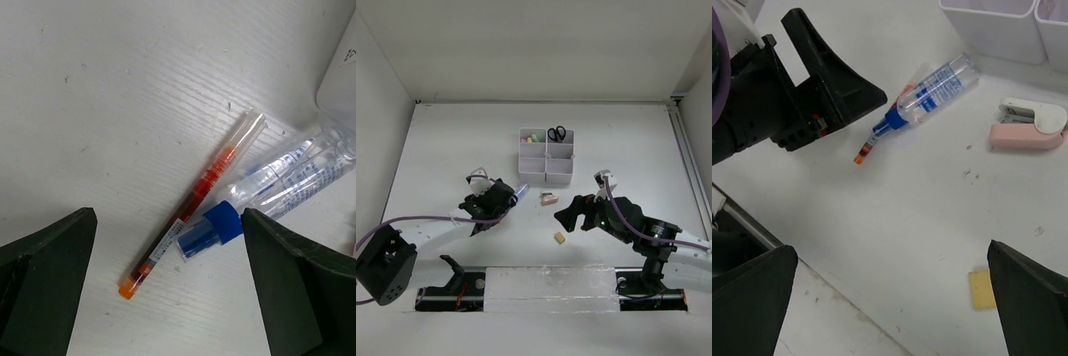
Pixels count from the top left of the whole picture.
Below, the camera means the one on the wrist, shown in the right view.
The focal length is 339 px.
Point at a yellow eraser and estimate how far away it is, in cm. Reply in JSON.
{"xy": [981, 288], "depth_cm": 29.3}
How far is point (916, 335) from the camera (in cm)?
32.6
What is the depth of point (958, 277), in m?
0.317
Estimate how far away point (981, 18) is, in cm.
28.9
